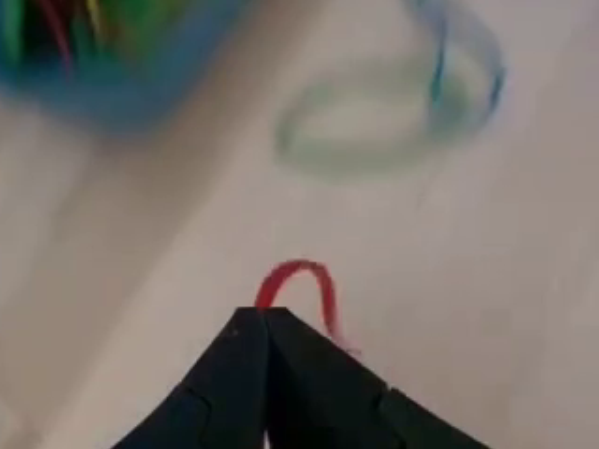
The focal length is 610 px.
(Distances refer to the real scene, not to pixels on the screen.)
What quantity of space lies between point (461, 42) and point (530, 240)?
84 mm

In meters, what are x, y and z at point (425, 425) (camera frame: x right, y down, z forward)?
(0.013, 0.021, 0.068)

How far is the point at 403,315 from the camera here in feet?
0.783

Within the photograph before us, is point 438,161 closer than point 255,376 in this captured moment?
No

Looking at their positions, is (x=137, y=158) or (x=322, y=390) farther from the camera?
(x=137, y=158)

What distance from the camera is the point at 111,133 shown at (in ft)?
0.845

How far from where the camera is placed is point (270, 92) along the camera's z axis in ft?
0.851

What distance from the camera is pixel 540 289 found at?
0.784 ft

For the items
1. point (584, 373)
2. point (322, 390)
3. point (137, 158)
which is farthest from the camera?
point (137, 158)

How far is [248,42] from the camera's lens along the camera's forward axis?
26.4cm

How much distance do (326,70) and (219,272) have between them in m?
0.095

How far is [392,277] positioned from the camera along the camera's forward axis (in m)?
0.242

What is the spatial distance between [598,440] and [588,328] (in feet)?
0.125

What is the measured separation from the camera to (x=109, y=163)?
10.11 inches

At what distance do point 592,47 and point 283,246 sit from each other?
0.462ft

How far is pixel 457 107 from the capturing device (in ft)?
0.834

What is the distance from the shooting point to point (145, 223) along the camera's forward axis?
251 millimetres

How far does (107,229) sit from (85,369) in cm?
6.0

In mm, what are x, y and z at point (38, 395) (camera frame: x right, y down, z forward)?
(-109, 72, 237)

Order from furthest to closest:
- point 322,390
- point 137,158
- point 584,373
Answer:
1. point 137,158
2. point 584,373
3. point 322,390

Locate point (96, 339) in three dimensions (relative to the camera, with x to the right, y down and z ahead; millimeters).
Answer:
(-84, 48, 241)

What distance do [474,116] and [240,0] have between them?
4.09 inches

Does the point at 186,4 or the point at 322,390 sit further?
the point at 186,4
